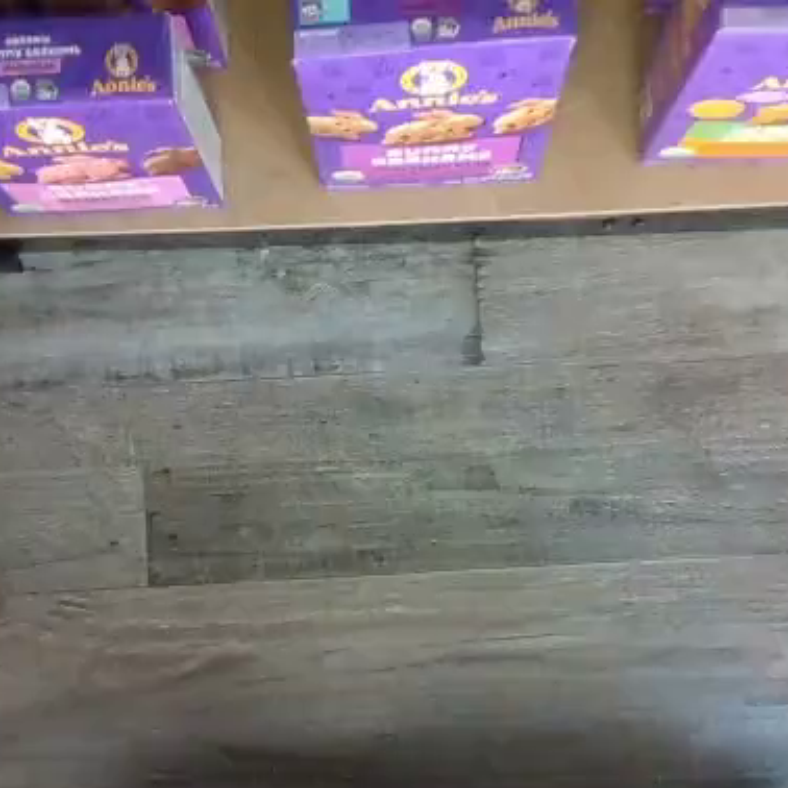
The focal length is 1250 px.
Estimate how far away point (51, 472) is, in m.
0.88
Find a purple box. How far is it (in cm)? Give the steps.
Position in the image: (424, 92)
Opposite edges: (303, 94), (559, 94)
Span in the image = 559 − 303 = 256 px
Physical span ≈ 13.7 cm
Depth = focal length × physical span ÷ span in the image = 1250 × 13.7 ÷ 256 = 66.9 cm
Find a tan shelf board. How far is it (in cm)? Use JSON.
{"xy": [595, 178], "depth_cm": 81.2}
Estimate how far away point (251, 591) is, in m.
0.87
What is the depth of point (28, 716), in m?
0.87
